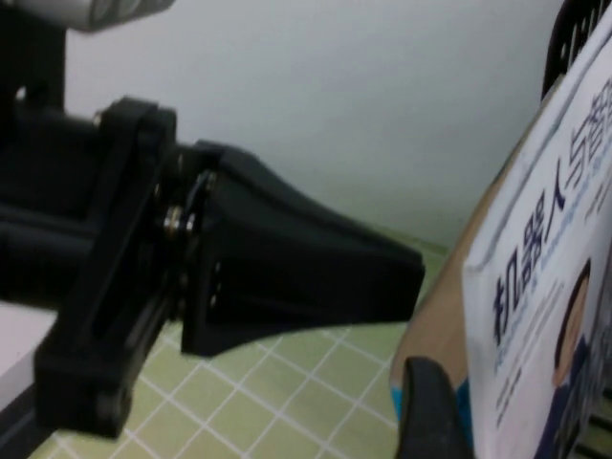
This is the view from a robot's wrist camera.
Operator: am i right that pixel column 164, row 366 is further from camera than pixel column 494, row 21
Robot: Yes.
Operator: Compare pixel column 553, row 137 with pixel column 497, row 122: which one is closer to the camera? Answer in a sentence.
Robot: Looking at pixel column 553, row 137 and pixel column 497, row 122, what sits nearer the lens is pixel column 553, row 137.
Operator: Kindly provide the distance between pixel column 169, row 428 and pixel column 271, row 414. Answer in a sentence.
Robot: Pixel column 271, row 414 lies at a distance from pixel column 169, row 428 of about 85 millimeters.
